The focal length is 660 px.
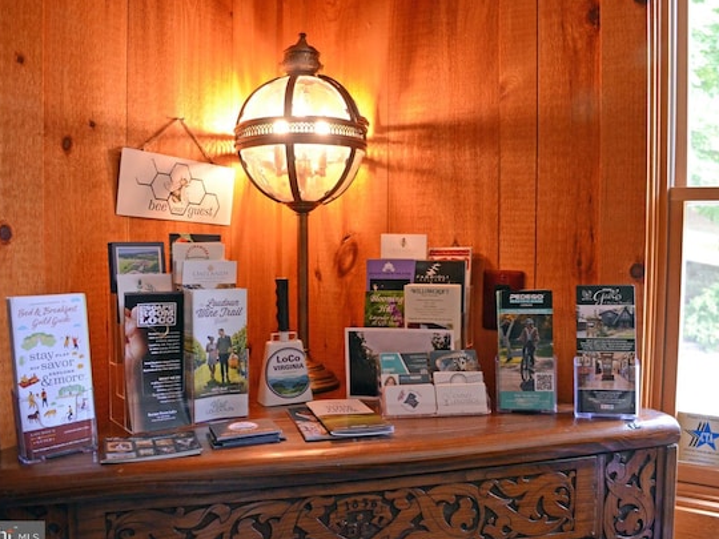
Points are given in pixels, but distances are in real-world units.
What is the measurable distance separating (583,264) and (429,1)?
816mm

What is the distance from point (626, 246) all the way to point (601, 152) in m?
0.24

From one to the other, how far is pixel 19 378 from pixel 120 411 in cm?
35

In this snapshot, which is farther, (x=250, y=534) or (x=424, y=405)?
(x=424, y=405)

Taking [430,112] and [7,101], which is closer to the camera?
[7,101]

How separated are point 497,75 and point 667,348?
810 millimetres

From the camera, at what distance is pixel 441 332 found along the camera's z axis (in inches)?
63.5

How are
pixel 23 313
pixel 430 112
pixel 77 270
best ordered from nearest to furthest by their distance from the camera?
pixel 23 313 → pixel 77 270 → pixel 430 112

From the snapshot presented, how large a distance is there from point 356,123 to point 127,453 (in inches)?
37.7

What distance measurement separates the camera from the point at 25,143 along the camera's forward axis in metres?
1.29

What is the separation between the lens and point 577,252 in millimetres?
1614

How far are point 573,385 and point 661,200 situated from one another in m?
0.50

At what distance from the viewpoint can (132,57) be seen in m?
1.53

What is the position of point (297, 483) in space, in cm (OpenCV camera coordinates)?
(-11, 39, 119)

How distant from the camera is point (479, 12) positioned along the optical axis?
5.63 feet

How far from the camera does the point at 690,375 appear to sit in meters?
1.61

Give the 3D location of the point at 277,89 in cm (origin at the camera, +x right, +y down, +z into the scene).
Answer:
(-21, -46, 168)

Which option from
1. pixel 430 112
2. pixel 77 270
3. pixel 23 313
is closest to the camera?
pixel 23 313

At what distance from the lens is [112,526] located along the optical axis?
1.12 metres

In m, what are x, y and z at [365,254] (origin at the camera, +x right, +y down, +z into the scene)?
(0.02, -0.04, 1.89)

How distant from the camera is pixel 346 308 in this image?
1.92 m

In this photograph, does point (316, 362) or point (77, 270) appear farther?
point (316, 362)

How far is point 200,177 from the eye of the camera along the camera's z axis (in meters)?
1.69
